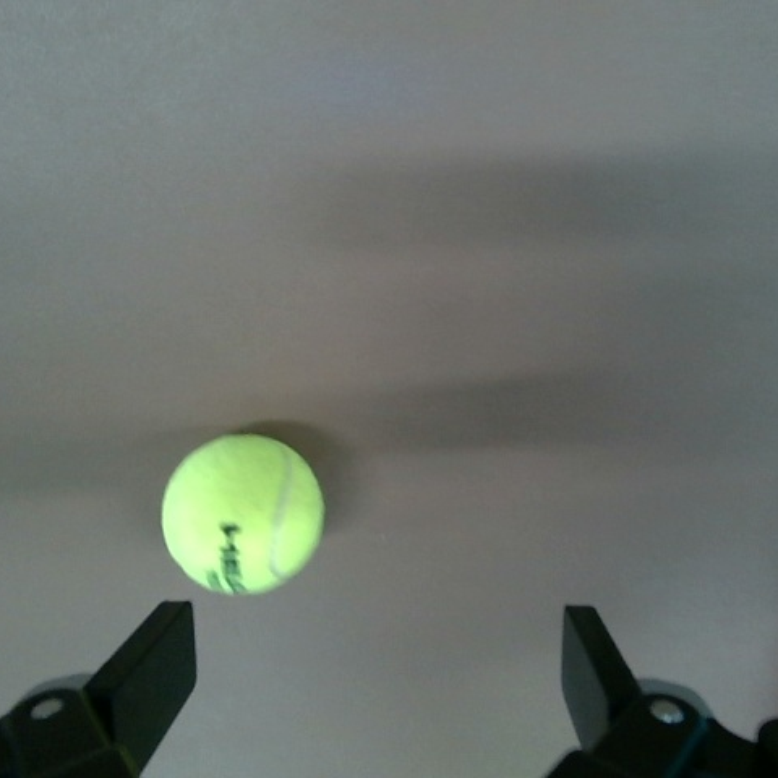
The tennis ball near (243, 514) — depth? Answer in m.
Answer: 0.242
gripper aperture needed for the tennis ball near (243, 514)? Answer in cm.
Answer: 6.5
